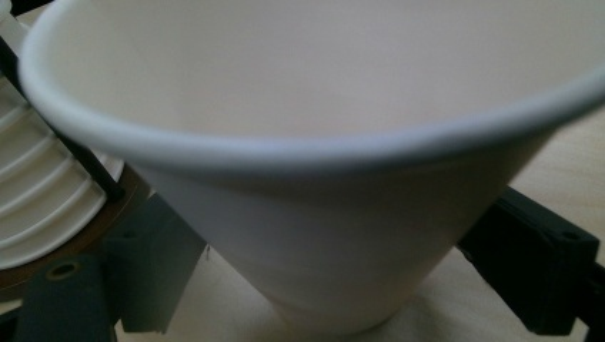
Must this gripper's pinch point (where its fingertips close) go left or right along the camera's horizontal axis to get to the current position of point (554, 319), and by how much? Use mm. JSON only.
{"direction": "right", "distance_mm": 47}

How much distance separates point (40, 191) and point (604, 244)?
0.22 meters

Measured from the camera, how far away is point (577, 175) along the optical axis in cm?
14.5

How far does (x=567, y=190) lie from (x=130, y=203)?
20.6 centimetres

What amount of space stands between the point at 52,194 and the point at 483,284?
17.5 centimetres

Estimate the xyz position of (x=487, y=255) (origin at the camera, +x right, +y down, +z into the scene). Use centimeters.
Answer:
(4.9, 2.2, 8.1)

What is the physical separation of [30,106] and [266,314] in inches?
4.62

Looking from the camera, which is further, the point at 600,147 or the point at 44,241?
the point at 600,147

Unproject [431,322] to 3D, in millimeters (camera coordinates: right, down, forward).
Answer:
(47, 55, 111)

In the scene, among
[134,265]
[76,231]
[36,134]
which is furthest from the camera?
[76,231]

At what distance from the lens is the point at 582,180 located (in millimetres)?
143

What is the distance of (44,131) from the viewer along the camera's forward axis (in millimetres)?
119

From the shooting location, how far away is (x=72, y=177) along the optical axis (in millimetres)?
132

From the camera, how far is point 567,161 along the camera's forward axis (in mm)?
151

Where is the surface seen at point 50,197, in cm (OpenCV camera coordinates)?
(-10.3, 1.1, 12.6)

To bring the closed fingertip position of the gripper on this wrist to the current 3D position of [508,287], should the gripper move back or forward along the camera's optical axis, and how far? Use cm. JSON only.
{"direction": "back", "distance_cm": 3.6}

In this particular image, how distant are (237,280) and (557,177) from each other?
6.09 inches

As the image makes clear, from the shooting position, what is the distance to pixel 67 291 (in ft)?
0.17

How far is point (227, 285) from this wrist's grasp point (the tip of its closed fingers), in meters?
0.06

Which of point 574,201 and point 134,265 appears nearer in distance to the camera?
point 134,265

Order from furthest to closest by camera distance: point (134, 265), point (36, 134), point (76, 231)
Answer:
point (76, 231) → point (36, 134) → point (134, 265)

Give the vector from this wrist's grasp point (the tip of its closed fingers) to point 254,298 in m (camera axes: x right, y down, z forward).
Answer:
(-0.028, 0.045, 0.011)

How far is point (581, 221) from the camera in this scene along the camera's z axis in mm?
130

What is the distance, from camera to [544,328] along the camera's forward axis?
69 millimetres

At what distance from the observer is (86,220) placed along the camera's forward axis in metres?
0.14

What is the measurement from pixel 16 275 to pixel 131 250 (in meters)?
0.12

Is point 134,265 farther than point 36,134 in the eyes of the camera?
No
